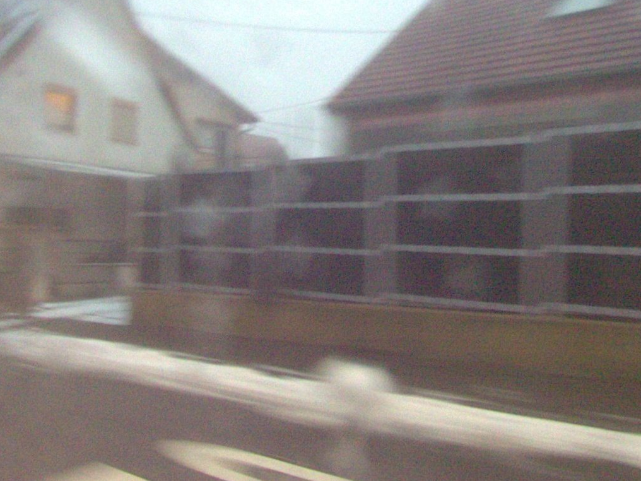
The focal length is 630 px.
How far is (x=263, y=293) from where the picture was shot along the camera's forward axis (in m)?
8.77

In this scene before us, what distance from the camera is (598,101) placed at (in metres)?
11.3

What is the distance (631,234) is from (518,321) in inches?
52.1

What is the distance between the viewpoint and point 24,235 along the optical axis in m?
16.4

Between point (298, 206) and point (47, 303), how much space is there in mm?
7714

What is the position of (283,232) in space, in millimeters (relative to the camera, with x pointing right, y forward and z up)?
(-524, 8664, 103)

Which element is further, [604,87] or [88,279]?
[88,279]

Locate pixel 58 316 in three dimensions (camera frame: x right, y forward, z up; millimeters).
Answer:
(-4999, 11574, -1418)

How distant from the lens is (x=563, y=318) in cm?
655

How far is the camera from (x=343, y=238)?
8.09 meters

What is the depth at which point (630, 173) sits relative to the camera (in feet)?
20.6

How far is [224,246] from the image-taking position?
9.16 metres

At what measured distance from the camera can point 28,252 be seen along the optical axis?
16.5 metres

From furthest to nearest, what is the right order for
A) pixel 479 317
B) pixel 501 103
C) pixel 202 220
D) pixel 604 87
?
pixel 501 103
pixel 604 87
pixel 202 220
pixel 479 317

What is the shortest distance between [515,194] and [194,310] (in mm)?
4885

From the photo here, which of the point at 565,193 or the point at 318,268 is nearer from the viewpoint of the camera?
the point at 565,193

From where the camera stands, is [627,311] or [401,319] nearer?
[627,311]

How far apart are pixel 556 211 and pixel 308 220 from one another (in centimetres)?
304

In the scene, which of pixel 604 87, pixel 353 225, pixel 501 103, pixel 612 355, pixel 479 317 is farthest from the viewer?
pixel 501 103

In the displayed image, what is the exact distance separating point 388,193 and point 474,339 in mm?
1905

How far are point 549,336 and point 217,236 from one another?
4735 millimetres

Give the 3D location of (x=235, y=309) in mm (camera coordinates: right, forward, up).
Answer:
(-1220, 8910, -954)

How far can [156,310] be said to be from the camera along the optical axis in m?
9.79
